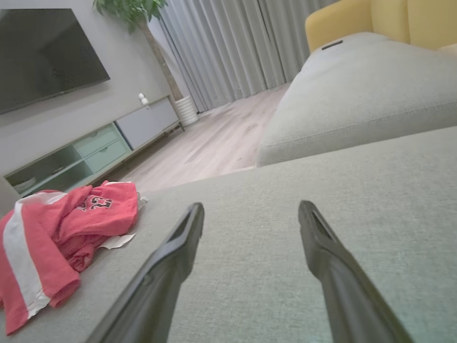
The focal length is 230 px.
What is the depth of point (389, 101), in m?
0.48
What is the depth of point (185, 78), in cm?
383.8
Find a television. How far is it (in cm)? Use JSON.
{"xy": [22, 58], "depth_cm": 181.1}
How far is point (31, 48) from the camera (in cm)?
188.1
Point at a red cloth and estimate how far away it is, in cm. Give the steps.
Position in the image: (49, 235)
Opposite edges: (13, 209), (83, 270)
Span in pixels = √((83 - 13)² + (270 - 209)²) = 93 px
True span ≈ 11.8 cm
Depth = focal length × true span / span in pixels = 230 × 11.8 / 93 = 29.2 cm
